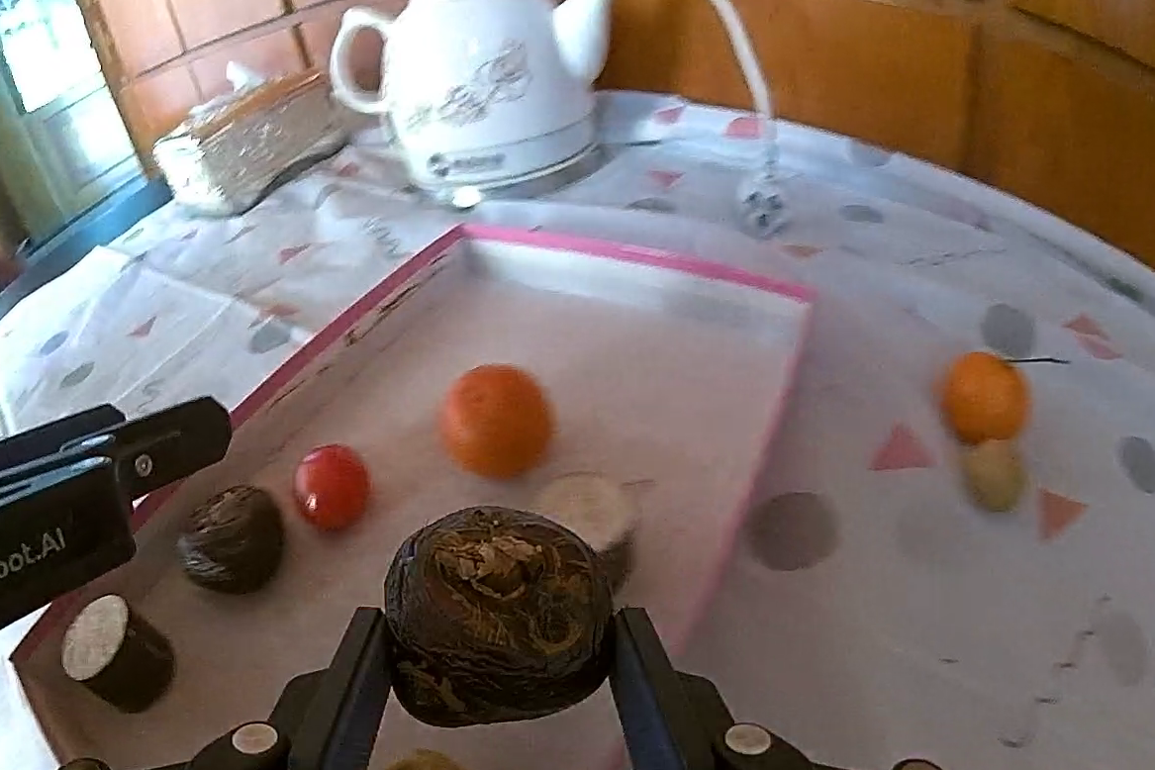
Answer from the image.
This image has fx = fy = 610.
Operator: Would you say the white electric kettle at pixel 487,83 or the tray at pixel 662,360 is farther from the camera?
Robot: The white electric kettle is deeper.
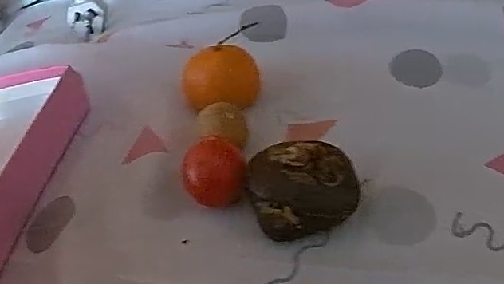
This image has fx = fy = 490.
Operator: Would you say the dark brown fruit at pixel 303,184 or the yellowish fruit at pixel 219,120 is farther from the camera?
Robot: The yellowish fruit is deeper.
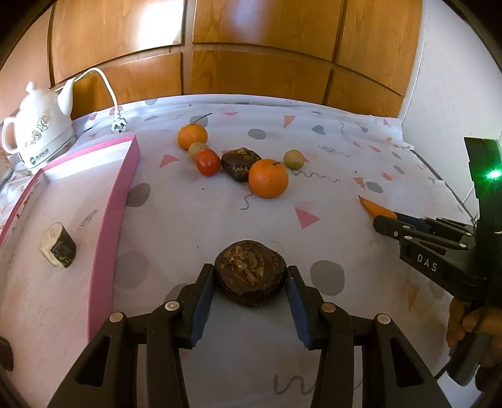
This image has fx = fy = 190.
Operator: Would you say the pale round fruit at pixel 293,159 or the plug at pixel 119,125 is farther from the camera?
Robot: The plug is deeper.
